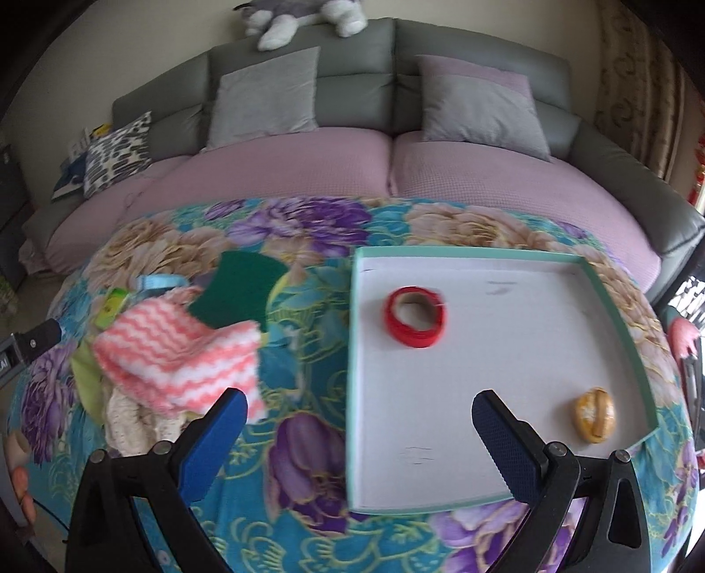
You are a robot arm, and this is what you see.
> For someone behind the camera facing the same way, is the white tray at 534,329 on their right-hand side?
Yes.
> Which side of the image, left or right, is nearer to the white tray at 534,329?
Right.
